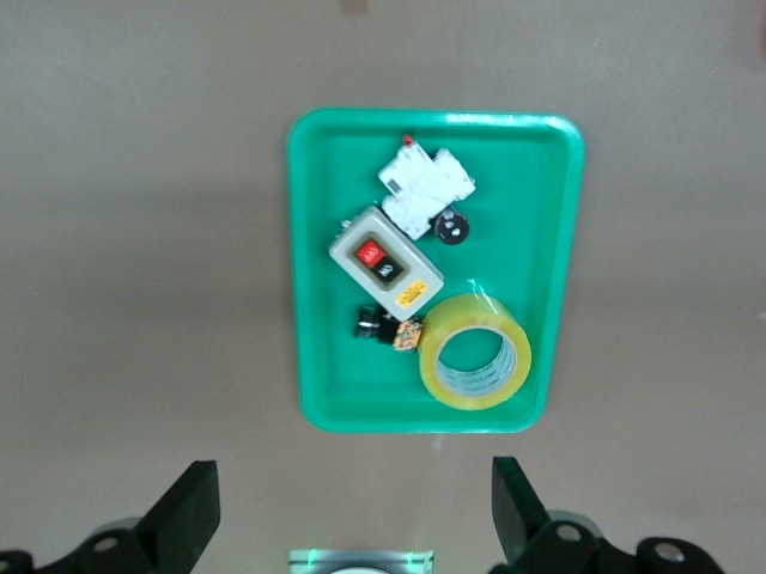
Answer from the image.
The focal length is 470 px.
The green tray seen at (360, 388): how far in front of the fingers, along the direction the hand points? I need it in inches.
13.8 in
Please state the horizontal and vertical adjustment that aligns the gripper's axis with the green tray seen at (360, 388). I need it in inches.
0.8 in to the left, then 3.0 in down
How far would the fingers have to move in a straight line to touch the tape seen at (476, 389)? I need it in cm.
33.9 cm
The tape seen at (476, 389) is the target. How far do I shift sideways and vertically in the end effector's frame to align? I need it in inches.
4.1 in to the right, then 2.6 in down
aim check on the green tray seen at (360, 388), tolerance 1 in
no
